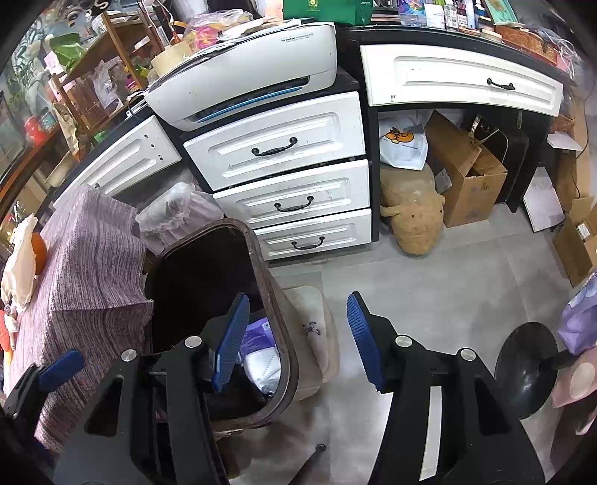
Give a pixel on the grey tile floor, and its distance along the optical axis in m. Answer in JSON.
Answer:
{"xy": [447, 298], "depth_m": 0.661}

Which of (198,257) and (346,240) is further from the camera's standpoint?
(346,240)

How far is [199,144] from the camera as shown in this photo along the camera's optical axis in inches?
19.12

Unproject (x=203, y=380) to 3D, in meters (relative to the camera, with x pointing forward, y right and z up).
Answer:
(0.060, -0.031, -0.045)

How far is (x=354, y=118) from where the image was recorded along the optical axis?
45.3 centimetres

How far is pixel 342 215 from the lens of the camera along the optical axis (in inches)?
26.95

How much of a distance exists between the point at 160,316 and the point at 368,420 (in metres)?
0.633

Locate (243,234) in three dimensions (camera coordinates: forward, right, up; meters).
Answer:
(0.345, -0.085, 0.010)

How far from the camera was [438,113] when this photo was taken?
0.693 meters

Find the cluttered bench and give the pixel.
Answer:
(440, 36)

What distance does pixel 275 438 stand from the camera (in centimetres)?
53.1

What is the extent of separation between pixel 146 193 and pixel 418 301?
101.3 centimetres

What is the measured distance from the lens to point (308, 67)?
0.337 metres

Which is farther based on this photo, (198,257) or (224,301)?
(224,301)

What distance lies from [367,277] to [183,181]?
2.262 feet

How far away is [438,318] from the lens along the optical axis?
63.3cm

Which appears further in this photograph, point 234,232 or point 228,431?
point 234,232

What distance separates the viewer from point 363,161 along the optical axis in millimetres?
542

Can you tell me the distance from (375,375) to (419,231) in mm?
716
